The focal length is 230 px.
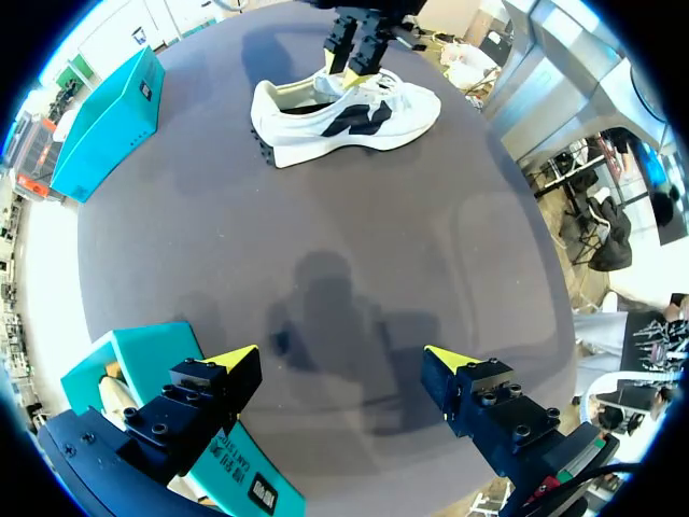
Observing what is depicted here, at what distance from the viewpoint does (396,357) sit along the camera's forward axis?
0.890 ft

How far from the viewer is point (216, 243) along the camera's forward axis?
10.93 inches

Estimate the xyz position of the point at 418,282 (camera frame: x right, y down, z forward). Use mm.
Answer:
(98, 26, 286)

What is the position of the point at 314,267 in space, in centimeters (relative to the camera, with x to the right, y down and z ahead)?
(-3.5, 0.6, 28.1)

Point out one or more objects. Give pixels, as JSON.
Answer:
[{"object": "teal shoebox", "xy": [127, 373]}]

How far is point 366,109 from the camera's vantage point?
23.7cm

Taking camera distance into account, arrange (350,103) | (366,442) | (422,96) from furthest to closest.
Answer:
(422,96), (366,442), (350,103)

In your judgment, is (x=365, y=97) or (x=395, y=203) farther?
(x=395, y=203)

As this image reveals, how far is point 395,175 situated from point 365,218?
0.274ft

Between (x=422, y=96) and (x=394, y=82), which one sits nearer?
(x=394, y=82)

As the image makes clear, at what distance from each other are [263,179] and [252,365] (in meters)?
0.27

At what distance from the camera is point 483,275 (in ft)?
0.96

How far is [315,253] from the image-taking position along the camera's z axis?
0.28 m

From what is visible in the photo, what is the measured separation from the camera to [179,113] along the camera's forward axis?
30.8 centimetres

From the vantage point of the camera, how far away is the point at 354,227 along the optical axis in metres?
0.29

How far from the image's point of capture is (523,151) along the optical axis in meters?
0.53

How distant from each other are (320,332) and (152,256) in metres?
0.29

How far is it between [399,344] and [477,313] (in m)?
0.13
